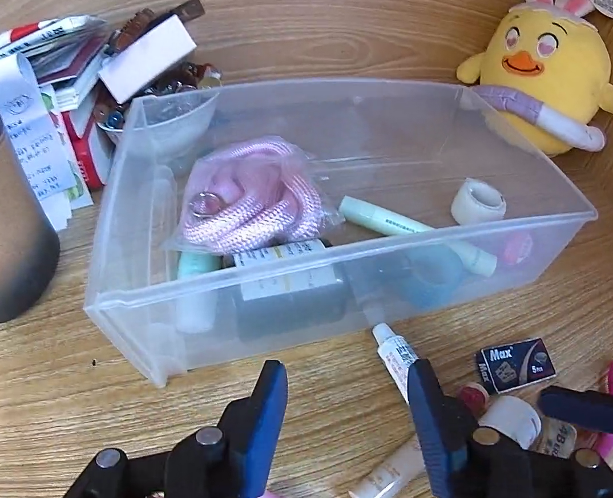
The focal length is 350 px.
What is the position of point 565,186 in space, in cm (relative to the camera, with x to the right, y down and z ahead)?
(16.1, -4.4, 17.4)

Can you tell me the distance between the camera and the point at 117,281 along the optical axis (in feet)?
0.388

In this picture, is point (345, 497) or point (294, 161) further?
point (294, 161)

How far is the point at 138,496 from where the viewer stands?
6.2 cm

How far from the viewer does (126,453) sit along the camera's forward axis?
0.439ft

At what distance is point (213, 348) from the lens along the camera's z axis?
0.151 m

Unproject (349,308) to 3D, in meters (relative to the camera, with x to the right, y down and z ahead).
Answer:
(0.020, 0.027, 0.159)

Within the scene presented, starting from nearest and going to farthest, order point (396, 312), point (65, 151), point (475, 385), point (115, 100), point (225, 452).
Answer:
point (225, 452), point (475, 385), point (396, 312), point (65, 151), point (115, 100)

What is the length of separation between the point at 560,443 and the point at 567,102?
0.300 m

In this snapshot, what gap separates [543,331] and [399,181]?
0.526 ft

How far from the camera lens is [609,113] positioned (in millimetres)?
274

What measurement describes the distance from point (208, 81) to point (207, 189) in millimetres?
123

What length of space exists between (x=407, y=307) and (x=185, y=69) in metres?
0.257

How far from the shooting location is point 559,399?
0.122 meters

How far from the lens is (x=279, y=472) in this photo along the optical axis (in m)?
0.134

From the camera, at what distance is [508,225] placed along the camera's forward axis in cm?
13.8

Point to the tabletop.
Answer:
[35, 415]

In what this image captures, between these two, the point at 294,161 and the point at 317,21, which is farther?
the point at 317,21
